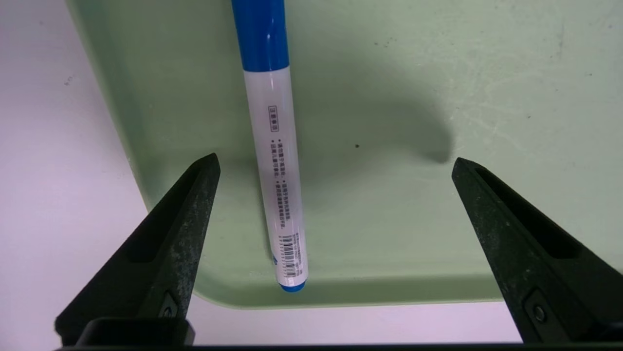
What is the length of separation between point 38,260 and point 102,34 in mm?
130

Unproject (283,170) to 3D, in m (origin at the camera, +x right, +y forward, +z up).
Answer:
(-0.010, 0.118, 0.003)

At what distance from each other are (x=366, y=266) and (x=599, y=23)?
5.32 inches

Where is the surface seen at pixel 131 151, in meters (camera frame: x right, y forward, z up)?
(-0.073, 0.127, 0.010)

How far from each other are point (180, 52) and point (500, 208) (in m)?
0.117

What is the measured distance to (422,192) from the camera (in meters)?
0.142

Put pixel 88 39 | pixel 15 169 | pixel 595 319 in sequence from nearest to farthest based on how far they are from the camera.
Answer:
pixel 595 319 < pixel 88 39 < pixel 15 169

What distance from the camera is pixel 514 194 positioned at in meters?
0.095

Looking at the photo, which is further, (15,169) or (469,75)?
(15,169)

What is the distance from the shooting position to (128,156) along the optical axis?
0.126m

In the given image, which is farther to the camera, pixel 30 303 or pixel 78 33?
pixel 30 303

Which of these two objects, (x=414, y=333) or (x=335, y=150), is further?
(x=414, y=333)

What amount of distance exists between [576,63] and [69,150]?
0.203 meters

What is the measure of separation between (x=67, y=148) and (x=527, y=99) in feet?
0.616

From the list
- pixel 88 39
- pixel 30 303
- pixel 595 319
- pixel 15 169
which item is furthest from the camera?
pixel 30 303

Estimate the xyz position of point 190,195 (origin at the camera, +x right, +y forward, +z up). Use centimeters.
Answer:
(-3.7, 9.6, -0.5)

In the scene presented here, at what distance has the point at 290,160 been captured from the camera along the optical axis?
118 millimetres

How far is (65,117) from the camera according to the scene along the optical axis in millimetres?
124

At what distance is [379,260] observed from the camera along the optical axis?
0.535 feet

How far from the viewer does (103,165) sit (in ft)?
0.445

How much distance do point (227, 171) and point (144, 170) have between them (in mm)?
35

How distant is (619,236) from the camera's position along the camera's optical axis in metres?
0.155

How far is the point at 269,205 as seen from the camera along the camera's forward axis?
5.03 inches
